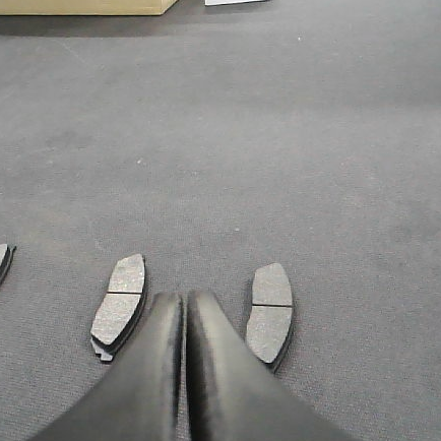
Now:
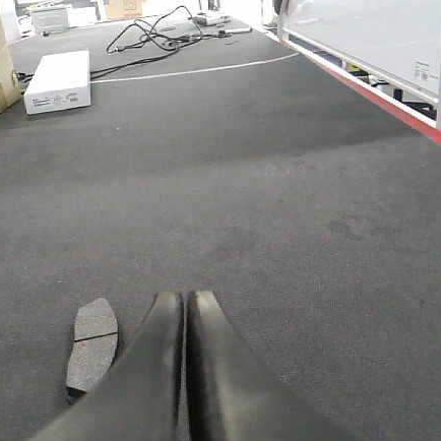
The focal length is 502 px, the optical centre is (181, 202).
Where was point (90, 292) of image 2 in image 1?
[265, 248]
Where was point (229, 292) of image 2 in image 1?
[405, 283]
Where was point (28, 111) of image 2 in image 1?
[207, 1]
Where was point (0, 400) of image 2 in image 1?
hidden
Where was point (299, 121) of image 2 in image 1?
out of view
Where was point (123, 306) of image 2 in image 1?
[296, 272]
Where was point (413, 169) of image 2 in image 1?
out of view
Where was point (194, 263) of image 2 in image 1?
[371, 239]
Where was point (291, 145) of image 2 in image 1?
out of view
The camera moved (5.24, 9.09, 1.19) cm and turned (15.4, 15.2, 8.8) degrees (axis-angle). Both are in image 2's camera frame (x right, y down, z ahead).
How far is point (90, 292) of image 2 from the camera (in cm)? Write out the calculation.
Match in image 1: (265, 248)
Lens distortion: small
Corrected for the turn = (265, 248) rotated by (-15.4, -15.2, -8.8) degrees = (149, 386)
Shift in y = 386 - 292 = 94 px
Pixels from centre = 386 - 202 = 184 px
Depth = (focal length * move down - pixels from centre * move ahead) / shift = (502 * 9.09 - 184 * 1.19) / 94 = (4563.18 - 218.96) / 94 = 4344.22 / 94 = 46.2 cm
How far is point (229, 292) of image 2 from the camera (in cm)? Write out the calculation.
Match in image 1: (405, 283)
Lens distortion: small
Corrected for the turn = (405, 283) rotated by (-15.4, -15.2, -8.8) degrees = (289, 392)
Shift in y = 392 - 292 = 100 px
Pixels from centre = 392 - 202 = 190 px
Depth = (focal length * move down - pixels from centre * move ahead) / shift = (502 * 9.09 - 190 * 1.19) / 100 = (4563.18 - 226.1) / 100 = 4337.08 / 100 = 43.4 cm
